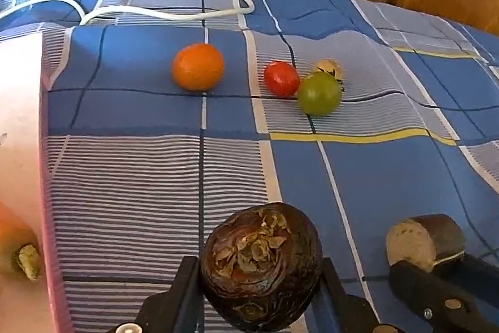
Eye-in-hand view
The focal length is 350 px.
**Moving the center of a region of interest from the red tomato seen at (281, 77) over to the carrot, is the horizontal move to the left or right?**
left

**If the arm reached for the image centre instead of the carrot, which way would it need to shift to reach the carrot, right or left?**
left

